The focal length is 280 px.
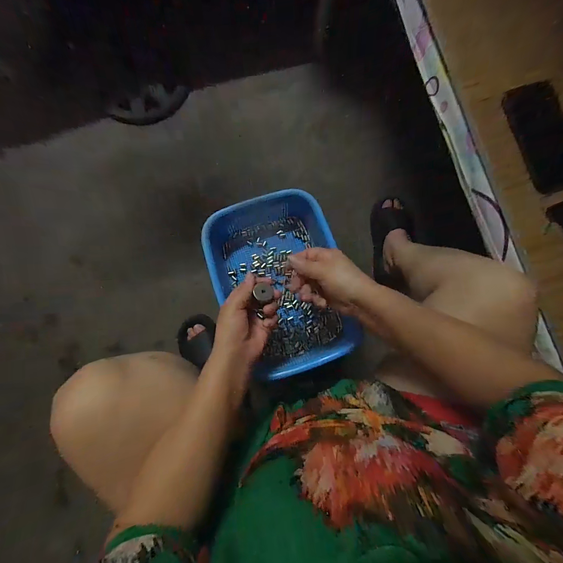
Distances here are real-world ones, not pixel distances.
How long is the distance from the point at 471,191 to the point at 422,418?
0.359 m

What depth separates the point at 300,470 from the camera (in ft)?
1.021

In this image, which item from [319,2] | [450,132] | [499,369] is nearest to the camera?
[499,369]

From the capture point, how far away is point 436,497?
8.71 inches

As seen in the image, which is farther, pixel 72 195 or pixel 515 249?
pixel 72 195

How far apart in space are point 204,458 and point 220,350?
0.123 m

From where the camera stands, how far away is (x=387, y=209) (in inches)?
31.80

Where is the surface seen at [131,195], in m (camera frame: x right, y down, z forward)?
(-0.443, -0.252, 0.833)

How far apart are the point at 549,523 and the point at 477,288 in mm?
303

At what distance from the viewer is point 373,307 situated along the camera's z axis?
35.0cm

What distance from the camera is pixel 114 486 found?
0.340 m

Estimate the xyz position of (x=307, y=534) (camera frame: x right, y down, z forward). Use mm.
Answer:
(21, 205, 229)

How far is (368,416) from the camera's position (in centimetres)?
41.1

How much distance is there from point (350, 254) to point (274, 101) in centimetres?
55.4

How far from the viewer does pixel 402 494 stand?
0.780 feet

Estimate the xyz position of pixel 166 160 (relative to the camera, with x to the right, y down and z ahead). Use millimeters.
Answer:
(-356, -373, 871)

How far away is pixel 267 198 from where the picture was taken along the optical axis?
1.569 ft

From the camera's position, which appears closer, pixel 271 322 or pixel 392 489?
pixel 392 489

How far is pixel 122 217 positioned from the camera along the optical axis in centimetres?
82.7

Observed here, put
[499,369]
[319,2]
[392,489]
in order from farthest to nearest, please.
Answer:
[319,2] → [499,369] → [392,489]

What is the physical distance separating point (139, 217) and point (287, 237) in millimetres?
549

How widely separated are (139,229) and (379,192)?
715mm
